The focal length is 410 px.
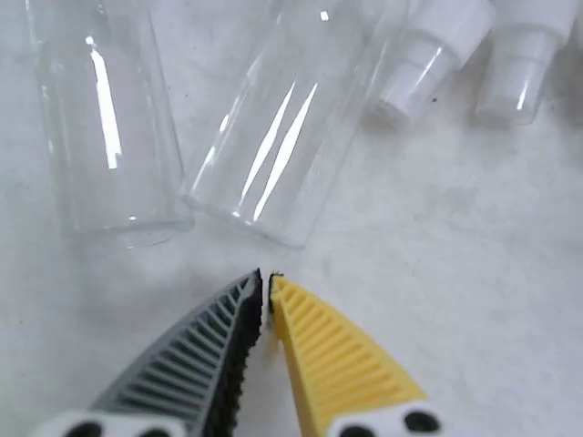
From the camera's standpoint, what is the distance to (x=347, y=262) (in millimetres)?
140

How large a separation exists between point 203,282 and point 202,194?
0.03 metres

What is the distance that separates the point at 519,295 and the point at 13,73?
222 millimetres

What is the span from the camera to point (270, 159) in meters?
0.15

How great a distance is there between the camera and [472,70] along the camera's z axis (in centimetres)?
14.3

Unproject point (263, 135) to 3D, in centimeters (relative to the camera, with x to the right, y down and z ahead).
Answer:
(-1.1, -3.2, 15.5)

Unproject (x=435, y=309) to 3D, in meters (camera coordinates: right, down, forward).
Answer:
(0.046, 0.029, 0.134)

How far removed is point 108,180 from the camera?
0.538 ft

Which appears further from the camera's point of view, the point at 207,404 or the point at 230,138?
the point at 230,138

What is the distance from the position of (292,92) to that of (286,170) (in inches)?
1.20

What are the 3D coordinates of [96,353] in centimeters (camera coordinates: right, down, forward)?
(-7.4, 5.0, 15.5)

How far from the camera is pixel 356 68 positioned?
0.15m

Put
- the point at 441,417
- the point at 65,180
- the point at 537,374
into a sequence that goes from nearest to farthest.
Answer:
the point at 441,417 → the point at 537,374 → the point at 65,180

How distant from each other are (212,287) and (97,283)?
0.05 meters

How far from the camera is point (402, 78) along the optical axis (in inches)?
5.30

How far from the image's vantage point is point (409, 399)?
0.277ft

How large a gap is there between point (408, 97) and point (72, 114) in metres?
0.14

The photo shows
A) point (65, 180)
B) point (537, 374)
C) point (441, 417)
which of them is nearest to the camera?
point (441, 417)

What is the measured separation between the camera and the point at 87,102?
0.565 feet

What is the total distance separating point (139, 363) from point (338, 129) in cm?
10.0

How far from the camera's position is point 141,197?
0.16 m
